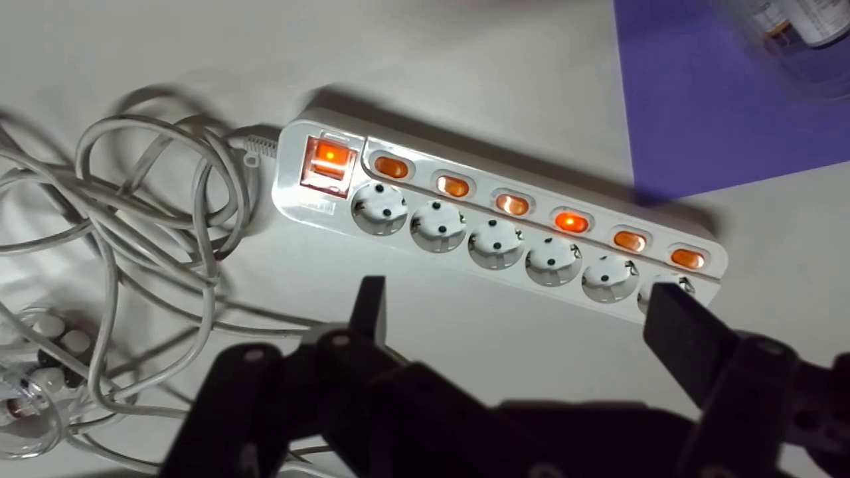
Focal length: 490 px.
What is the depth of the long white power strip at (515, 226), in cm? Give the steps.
Physical size ≈ 31.2 cm
Edge pixels: (277, 154), (717, 288)
Size in the image = √((717 - 277)² + (288 - 154)²) = 460 px
Depth = focal length · physical size / size in the image = 490 · 31.2 / 460 = 33.2 cm
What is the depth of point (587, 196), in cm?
33.4
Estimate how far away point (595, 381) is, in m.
0.435
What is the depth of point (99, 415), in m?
0.504
